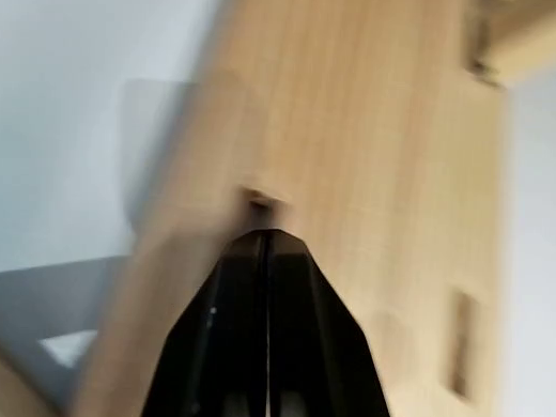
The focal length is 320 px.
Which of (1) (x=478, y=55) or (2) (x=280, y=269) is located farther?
(1) (x=478, y=55)

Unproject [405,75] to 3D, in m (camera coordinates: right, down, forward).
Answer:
(0.063, -0.066, 0.164)

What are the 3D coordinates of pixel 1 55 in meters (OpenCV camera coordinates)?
(-0.087, -0.048, 0.102)

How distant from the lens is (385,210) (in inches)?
5.51

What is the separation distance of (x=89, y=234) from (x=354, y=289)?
93mm

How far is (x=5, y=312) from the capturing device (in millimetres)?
87

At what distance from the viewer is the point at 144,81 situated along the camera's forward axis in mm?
118

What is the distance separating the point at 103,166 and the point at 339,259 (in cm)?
8.9

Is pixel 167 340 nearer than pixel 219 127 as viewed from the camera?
Yes

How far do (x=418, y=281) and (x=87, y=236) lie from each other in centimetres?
12.7

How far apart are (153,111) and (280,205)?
5.6 centimetres

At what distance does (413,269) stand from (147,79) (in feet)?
0.426

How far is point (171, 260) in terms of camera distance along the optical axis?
0.336 feet

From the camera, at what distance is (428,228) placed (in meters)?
0.149

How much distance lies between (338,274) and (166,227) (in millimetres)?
64

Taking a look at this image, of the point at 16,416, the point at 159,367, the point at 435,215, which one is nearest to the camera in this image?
the point at 159,367

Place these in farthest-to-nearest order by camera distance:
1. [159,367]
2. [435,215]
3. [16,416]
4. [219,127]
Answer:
[435,215] → [219,127] → [16,416] → [159,367]

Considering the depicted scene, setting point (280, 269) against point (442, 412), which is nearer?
point (280, 269)

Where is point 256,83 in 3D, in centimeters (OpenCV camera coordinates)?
(-0.9, -4.8, 12.7)

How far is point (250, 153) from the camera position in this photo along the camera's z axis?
0.120 metres

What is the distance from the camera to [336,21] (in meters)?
0.150

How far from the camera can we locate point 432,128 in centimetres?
16.4

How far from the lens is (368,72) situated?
153mm
